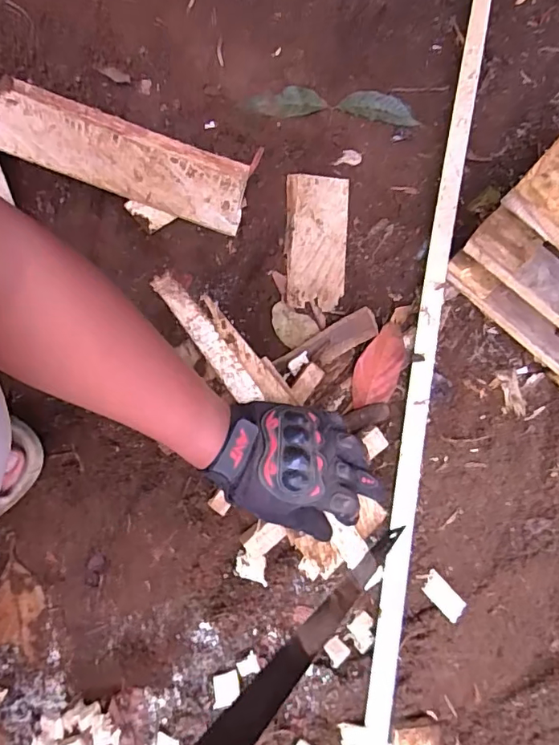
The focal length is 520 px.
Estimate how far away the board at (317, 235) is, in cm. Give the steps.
Endpoints: (325, 176), (323, 312)
Physical size ≈ 16.8 cm
Size in pixels = √((325 − 323)² + (312 − 176)²) = 136 px
Distance from the camera = focal length × physical size / size in pixels = 520 × 16.8 / 136 = 64.2 cm
